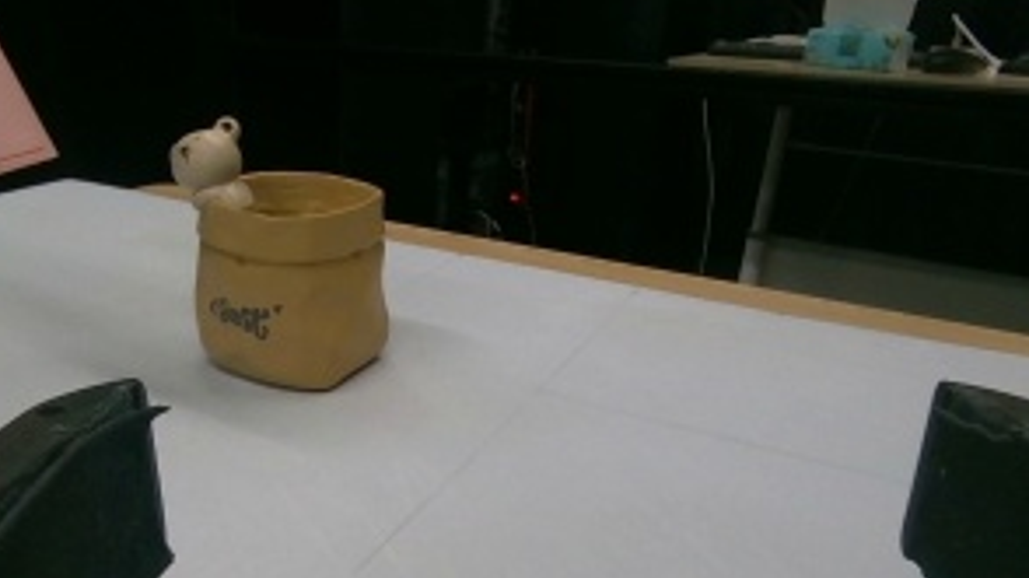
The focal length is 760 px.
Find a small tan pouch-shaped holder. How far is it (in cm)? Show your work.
Position in the image: (292, 303)
Opposite edges: (197, 280), (379, 280)
Apparent size = 379 - 197 = 182 px
Real size ≈ 7.6 cm
Depth = focal length · real size / apparent size = 760 · 7.6 / 182 = 31.7 cm
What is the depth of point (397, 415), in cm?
30.8
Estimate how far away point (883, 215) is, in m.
1.508
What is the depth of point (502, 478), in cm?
27.0
